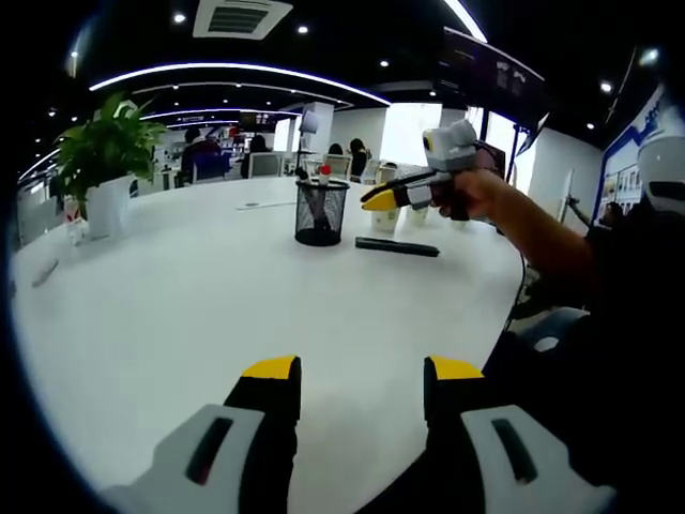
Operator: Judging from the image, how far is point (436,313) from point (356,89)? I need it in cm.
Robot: About 542.1 centimeters
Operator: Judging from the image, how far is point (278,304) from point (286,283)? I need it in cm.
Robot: About 4.2 centimeters
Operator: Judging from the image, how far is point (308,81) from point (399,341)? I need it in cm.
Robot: About 593.5 centimeters
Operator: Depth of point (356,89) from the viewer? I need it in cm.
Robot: About 401.9 centimeters
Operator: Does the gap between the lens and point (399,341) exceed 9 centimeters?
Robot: Yes
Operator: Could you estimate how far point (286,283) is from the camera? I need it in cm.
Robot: About 25.7 centimeters
